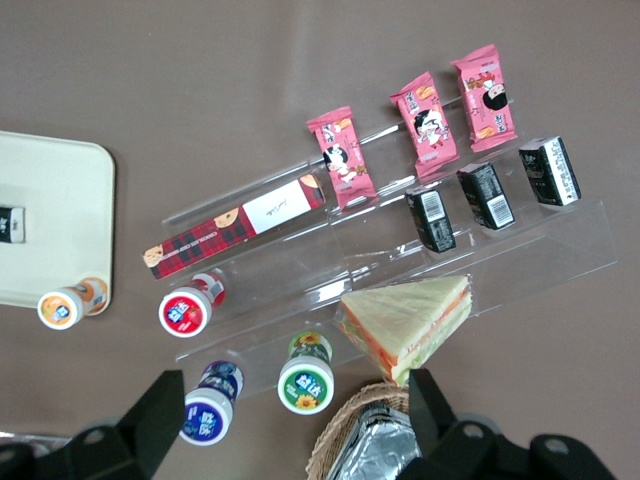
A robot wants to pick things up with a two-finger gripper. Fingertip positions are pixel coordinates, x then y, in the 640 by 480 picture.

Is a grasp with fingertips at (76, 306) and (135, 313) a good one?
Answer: No

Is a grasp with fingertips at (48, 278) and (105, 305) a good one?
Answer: Yes

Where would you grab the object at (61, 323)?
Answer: [[58, 281], [85, 325]]

